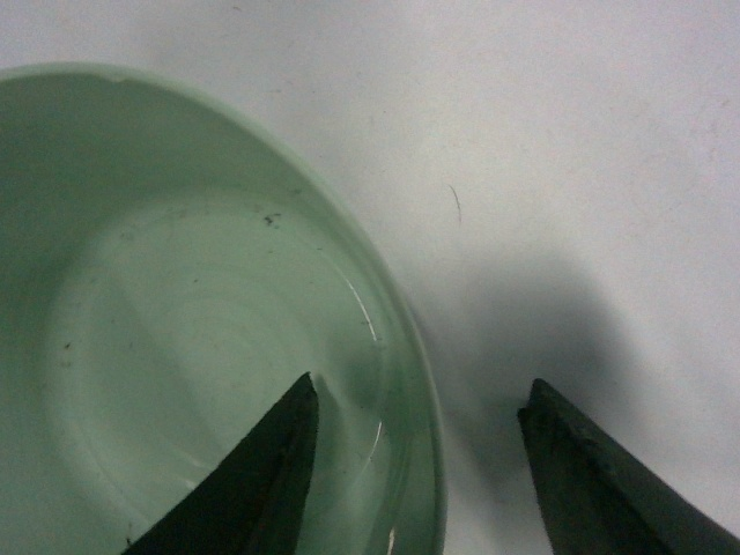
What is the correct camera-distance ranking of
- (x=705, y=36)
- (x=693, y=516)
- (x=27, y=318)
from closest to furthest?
(x=693, y=516) → (x=705, y=36) → (x=27, y=318)

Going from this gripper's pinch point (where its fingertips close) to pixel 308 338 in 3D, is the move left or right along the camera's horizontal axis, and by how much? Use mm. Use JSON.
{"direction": "left", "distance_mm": 26}

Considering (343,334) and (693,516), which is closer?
(693,516)

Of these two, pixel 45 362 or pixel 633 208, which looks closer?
pixel 633 208

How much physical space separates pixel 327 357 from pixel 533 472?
0.049 metres

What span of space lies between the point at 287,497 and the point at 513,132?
85 millimetres

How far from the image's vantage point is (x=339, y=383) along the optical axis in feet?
0.348

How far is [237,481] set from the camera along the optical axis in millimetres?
69

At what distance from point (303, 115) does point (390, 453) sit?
0.082 metres

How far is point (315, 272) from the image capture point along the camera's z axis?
0.106m

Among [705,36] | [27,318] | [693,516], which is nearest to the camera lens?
[693,516]

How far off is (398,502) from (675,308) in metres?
0.074

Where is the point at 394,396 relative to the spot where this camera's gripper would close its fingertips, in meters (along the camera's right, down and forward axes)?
(-0.006, 0.002, 0.005)

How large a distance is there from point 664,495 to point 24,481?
0.139 m

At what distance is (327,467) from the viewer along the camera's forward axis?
109 mm

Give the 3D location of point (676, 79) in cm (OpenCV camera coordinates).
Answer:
(6.0, -4.2, 9.3)

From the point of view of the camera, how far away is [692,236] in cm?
9.5

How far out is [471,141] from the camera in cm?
10.0

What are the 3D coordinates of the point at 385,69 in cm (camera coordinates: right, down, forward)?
(0.1, -4.9, 10.3)

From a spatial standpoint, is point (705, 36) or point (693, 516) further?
point (705, 36)

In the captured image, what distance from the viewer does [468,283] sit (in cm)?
10.1

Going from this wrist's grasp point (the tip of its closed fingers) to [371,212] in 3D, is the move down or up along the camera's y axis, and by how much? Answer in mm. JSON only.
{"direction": "up", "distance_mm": 40}

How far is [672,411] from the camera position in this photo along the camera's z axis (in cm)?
9.7

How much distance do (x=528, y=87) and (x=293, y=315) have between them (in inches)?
2.84

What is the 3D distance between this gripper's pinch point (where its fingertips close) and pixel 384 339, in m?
0.014

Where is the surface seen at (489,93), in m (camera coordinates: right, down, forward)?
(0.024, -0.042, 0.100)

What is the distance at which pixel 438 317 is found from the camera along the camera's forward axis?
103 millimetres
